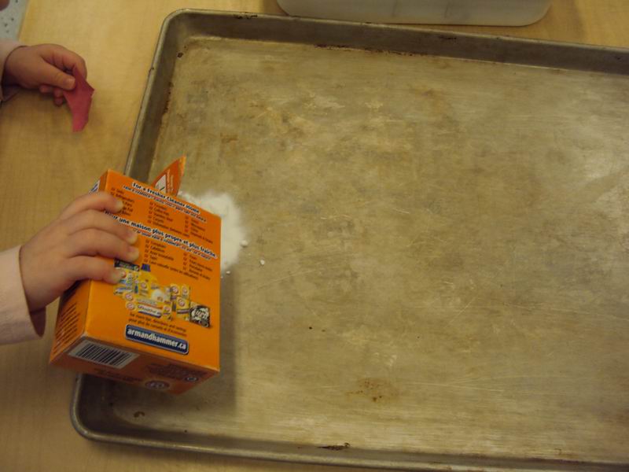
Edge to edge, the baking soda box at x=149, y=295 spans 3.4 inches.
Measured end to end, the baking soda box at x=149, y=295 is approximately 5.4 inches.
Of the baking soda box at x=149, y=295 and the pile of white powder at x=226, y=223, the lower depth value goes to the baking soda box.
